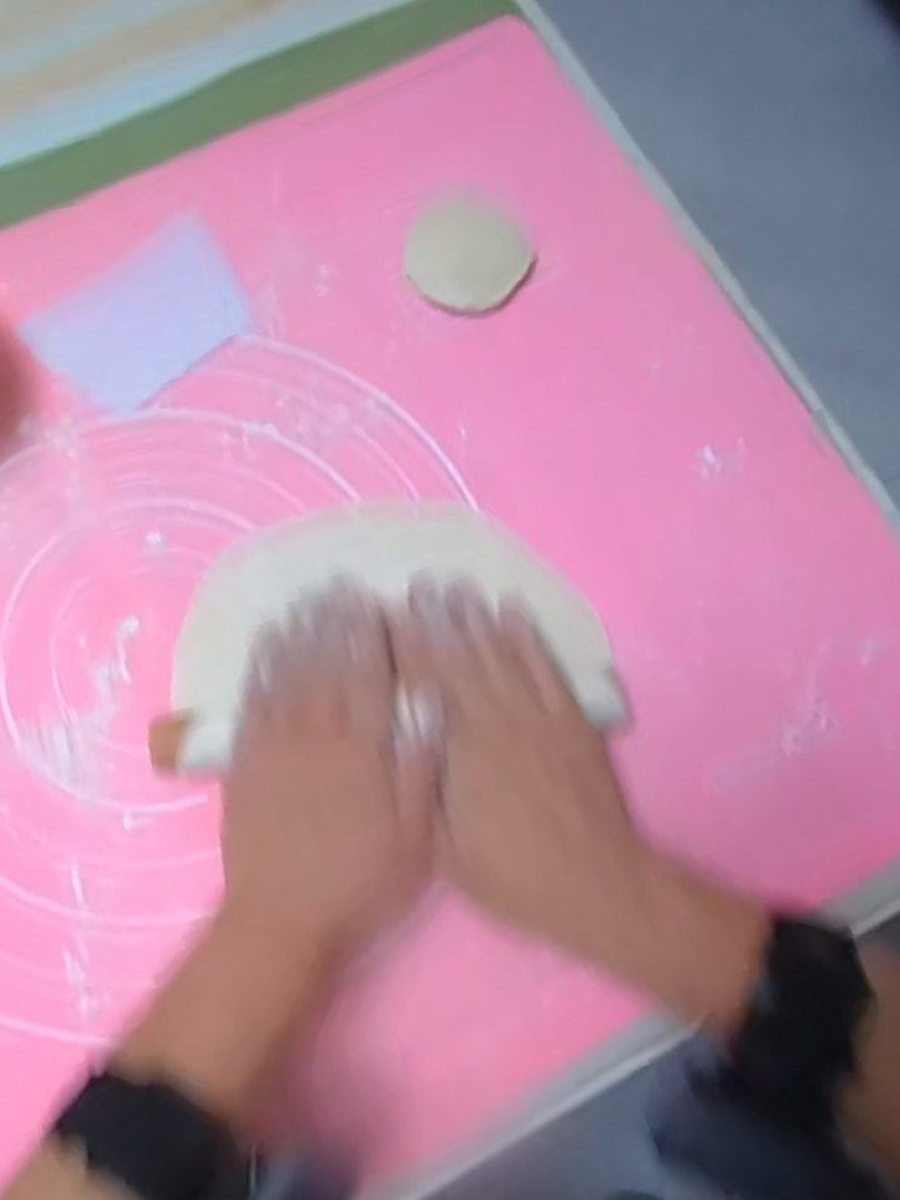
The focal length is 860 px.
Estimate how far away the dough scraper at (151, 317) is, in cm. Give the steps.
Endpoints: (52, 372), (226, 258)
Physical size ≈ 11.3 cm
Size in the image = √((226 - 52)² + (372 - 258)²) = 208 px
Depth = focal length × physical size / size in the image = 860 × 11.3 / 208 = 46.7 cm
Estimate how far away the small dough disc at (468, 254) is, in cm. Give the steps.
Endpoints: (402, 254), (535, 254)
Physical size ≈ 7.2 cm
Size in the image = 535 - 402 = 133 px
Depth = focal length × physical size / size in the image = 860 × 7.2 / 133 = 46.6 cm
